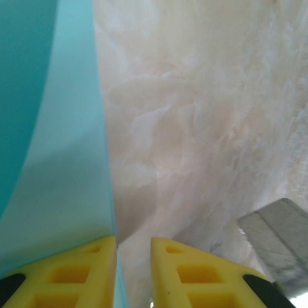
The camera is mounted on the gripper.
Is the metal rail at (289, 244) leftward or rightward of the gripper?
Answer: right
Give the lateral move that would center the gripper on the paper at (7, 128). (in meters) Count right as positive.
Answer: -0.031
